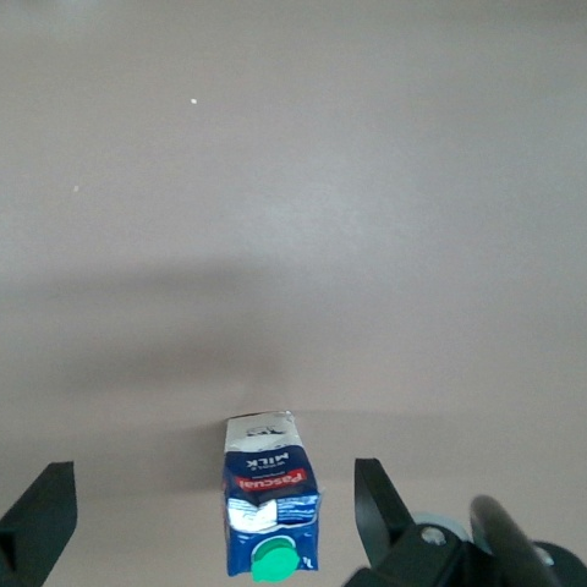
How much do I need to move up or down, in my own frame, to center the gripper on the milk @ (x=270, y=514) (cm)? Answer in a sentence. The up/down offset of the milk @ (x=270, y=514) from the tool axis, in the gripper frame, is 11.4 centimeters down.
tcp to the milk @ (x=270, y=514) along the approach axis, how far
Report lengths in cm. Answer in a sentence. In the gripper's forward direction, the gap from the tips to the milk @ (x=270, y=514) measures 15.8 centimeters.
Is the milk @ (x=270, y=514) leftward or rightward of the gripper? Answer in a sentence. To line up with the milk @ (x=270, y=514), the gripper must shift right.
